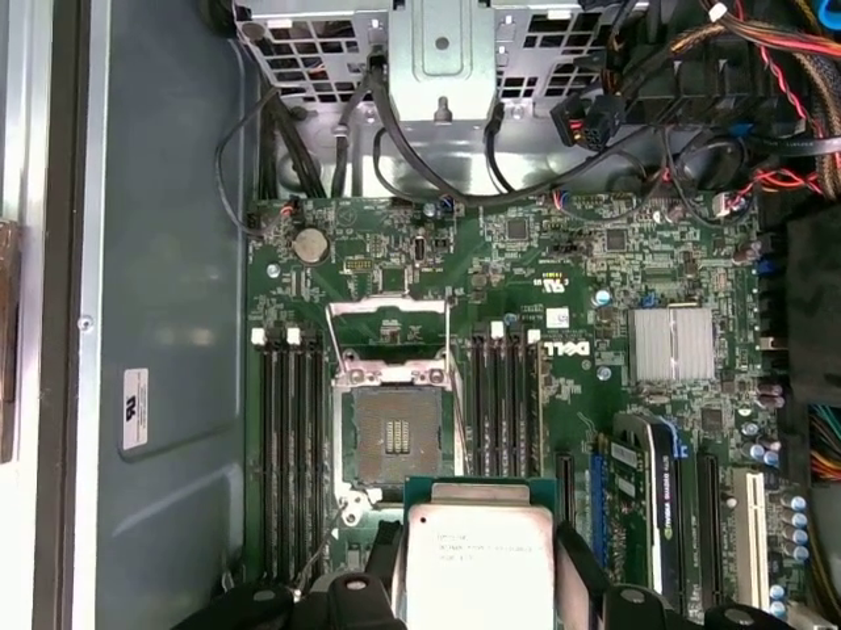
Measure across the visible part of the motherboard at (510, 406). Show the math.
True span ≈ 30.5 cm
Endpoints: (246, 406), (777, 406)
Span in pixels = 777 - 246 = 531 px
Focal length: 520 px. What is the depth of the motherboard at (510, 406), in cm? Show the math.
Depth = focal length * true span / span in pixels = 520 * 30.5 / 531 = 29.9 cm
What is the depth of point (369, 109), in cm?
32.6
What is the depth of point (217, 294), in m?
0.277
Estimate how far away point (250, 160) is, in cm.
32.1
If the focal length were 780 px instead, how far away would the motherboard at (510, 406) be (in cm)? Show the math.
Depth = focal length * true span / span in pixels = 780 * 30.5 / 531 = 44.8 cm
